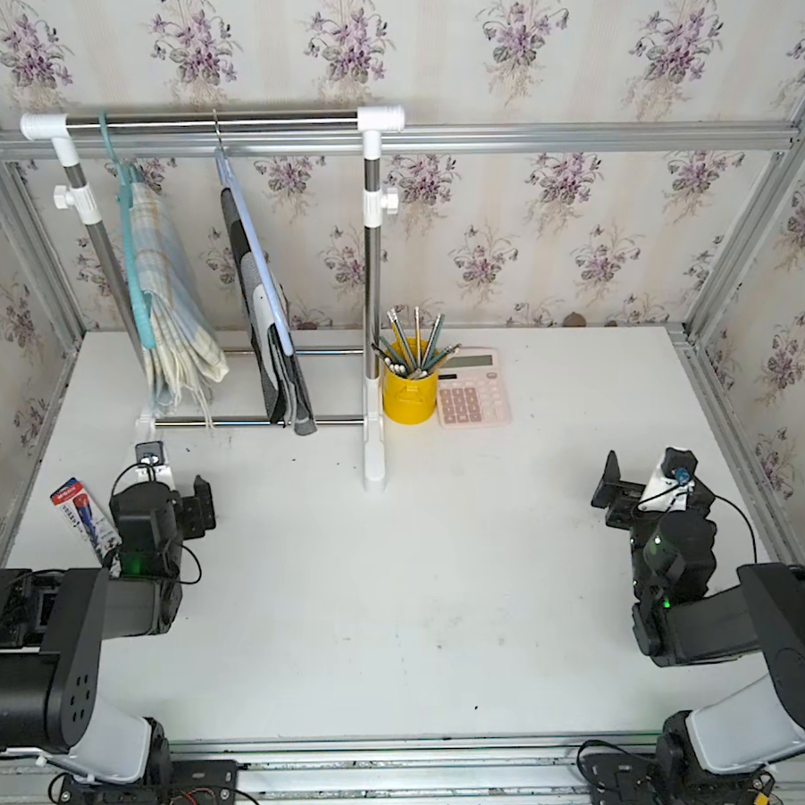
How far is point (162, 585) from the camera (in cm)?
69.6
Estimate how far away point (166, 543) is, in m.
0.749
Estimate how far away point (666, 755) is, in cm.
67.4
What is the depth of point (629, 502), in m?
0.813
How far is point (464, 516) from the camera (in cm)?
94.8
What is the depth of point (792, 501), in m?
1.037
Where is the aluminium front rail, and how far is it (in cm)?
(440, 793), 76.1 cm
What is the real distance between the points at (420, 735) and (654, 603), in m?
0.324
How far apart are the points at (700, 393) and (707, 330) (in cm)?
16.0
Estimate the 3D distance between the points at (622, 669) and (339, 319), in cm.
75.8
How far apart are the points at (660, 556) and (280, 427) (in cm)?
51.8
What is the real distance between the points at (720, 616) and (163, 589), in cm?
55.5
